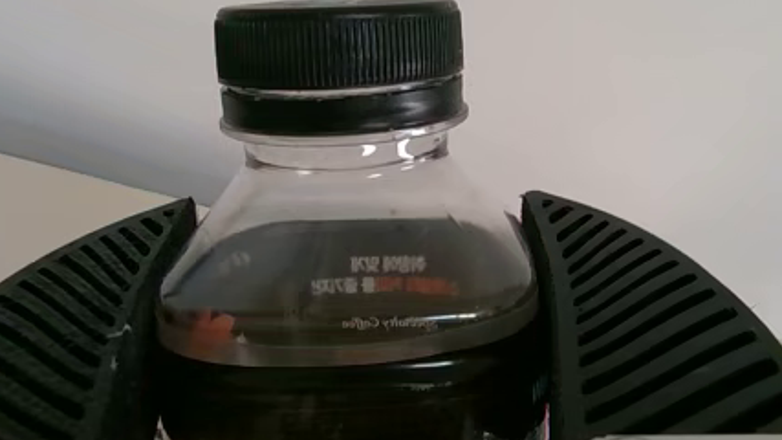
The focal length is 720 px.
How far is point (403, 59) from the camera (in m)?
0.099
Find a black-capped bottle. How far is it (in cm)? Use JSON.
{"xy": [352, 385], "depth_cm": 8.7}
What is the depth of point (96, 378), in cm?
8.5
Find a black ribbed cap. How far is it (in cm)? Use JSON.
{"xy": [315, 46], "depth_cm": 9.6}
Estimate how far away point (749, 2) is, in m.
0.614
